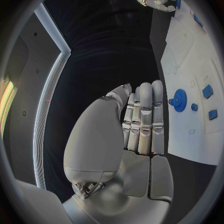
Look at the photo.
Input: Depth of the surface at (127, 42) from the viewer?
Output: 90.7 centimetres
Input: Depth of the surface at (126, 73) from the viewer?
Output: 77.0 centimetres
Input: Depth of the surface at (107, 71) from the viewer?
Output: 85.2 centimetres
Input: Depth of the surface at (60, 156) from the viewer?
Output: 78.2 centimetres
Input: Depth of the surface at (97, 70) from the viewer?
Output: 90.4 centimetres
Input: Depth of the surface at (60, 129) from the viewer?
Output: 86.4 centimetres
